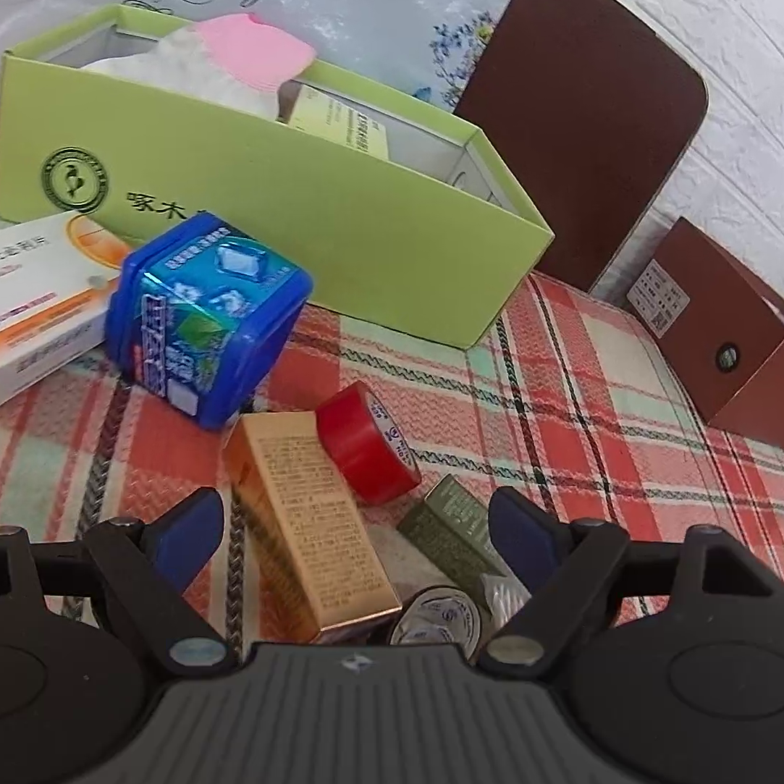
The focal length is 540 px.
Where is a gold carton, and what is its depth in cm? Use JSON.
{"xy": [311, 525], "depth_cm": 16.4}
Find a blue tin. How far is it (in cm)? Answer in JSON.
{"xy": [202, 319], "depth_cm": 16.7}
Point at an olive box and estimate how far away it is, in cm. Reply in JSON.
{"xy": [452, 534], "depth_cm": 19.0}
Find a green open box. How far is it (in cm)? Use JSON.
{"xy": [247, 213], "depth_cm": 23.6}
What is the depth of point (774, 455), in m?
0.422
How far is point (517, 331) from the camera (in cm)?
34.9
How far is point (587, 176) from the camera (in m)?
0.404
